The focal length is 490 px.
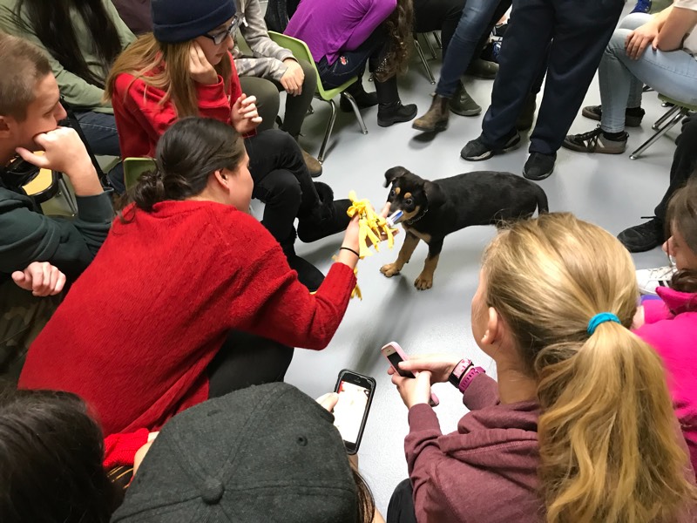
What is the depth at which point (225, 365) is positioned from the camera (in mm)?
1237

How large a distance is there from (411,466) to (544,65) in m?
2.27

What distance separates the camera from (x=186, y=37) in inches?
61.6

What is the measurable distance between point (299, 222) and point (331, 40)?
3.67ft

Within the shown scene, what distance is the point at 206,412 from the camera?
0.74 metres

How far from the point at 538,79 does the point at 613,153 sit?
567mm

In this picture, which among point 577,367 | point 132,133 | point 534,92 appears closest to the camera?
point 577,367

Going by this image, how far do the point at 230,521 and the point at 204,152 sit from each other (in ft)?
2.96

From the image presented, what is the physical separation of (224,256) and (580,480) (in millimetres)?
786

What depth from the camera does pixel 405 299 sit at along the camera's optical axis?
203cm

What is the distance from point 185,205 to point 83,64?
1549 mm

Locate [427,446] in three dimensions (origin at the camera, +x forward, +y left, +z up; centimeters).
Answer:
(101, -16, -38)

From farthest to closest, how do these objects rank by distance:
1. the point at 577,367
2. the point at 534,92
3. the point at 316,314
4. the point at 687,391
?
1. the point at 534,92
2. the point at 316,314
3. the point at 687,391
4. the point at 577,367

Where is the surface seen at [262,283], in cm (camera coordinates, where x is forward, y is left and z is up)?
(112, 20, -5)

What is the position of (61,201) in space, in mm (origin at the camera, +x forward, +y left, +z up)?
(2561, 1512, 314)

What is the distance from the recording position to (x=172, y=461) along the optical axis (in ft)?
2.19

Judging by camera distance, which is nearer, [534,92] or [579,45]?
[579,45]

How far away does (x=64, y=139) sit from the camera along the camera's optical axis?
139 centimetres

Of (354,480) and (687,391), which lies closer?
(354,480)

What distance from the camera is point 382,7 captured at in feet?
8.41

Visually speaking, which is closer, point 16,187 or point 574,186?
point 16,187

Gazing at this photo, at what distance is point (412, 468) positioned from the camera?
103 cm

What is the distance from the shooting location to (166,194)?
122 cm
